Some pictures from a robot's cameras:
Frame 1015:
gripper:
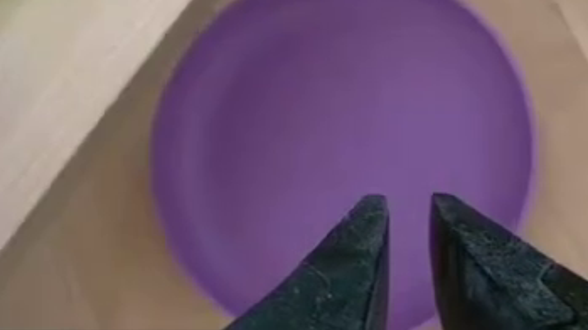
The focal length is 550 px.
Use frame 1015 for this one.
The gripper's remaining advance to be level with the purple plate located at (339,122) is 7.1 inches.
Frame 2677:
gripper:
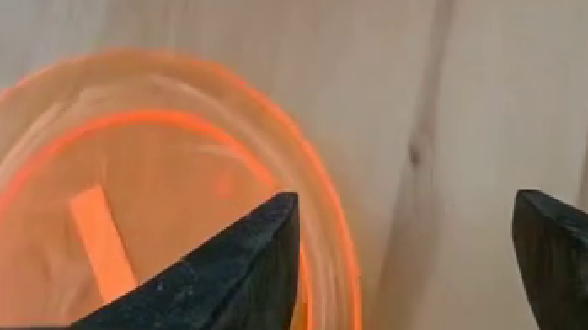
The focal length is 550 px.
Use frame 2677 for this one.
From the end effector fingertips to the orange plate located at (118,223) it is 4.2 inches.
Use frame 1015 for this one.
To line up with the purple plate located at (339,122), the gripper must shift left.
